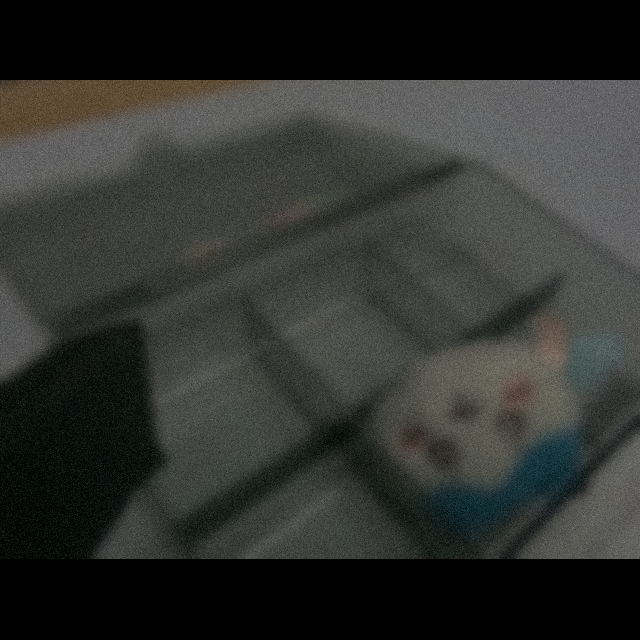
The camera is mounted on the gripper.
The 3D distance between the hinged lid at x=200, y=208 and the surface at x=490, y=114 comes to 21 cm.
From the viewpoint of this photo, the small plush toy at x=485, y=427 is 16 cm away.
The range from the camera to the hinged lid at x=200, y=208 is 27 cm.
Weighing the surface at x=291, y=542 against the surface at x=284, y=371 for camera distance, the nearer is the surface at x=291, y=542.
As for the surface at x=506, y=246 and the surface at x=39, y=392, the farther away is the surface at x=506, y=246.
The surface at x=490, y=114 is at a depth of 37 cm.
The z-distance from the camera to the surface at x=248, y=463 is 19 cm.
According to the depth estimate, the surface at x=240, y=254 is 19 cm from the camera.
